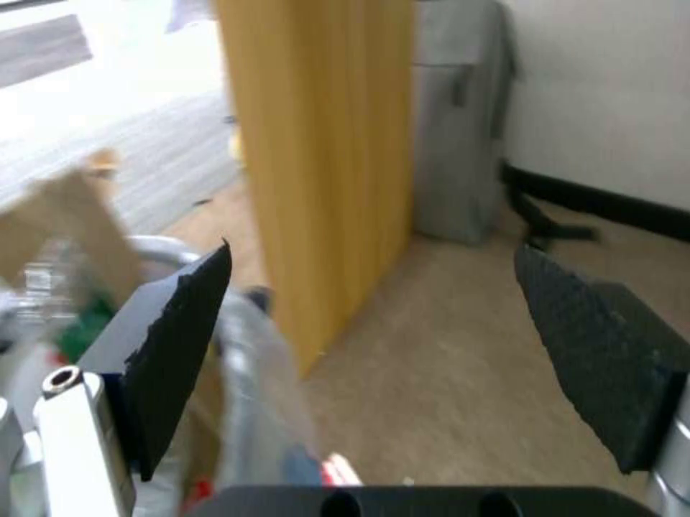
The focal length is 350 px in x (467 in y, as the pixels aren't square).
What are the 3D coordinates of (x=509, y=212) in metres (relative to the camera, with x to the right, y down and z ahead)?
(0.393, -0.083, 0.843)

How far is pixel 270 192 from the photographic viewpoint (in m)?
0.433

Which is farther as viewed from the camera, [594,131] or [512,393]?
[594,131]

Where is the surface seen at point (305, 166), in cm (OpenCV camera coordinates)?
(-5.6, -9.3, 47.3)

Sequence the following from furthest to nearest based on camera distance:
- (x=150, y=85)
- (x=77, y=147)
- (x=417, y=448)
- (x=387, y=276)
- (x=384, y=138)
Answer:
(x=150, y=85) > (x=77, y=147) > (x=387, y=276) > (x=384, y=138) > (x=417, y=448)

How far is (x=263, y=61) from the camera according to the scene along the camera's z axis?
0.381 metres

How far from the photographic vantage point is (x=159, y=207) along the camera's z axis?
1.024 meters

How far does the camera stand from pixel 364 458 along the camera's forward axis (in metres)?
0.498

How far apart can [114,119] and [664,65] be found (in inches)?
73.94

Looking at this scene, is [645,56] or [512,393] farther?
[645,56]

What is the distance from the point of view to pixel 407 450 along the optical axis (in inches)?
19.66

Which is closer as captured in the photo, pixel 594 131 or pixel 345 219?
pixel 345 219

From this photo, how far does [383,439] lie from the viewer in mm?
514

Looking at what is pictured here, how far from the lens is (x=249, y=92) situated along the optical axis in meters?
0.375

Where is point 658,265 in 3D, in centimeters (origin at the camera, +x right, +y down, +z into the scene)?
(61.1, 1.1, 67.9)

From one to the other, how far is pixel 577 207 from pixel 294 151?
2.280ft

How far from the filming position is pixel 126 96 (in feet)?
5.771

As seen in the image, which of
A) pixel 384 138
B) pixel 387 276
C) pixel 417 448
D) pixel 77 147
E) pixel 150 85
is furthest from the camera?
pixel 150 85

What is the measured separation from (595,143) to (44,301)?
3.017 feet

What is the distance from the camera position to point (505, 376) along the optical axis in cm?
56.2

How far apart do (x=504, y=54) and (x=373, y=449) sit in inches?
23.62

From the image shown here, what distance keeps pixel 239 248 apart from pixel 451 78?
56.1 cm

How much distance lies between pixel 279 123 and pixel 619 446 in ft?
1.313
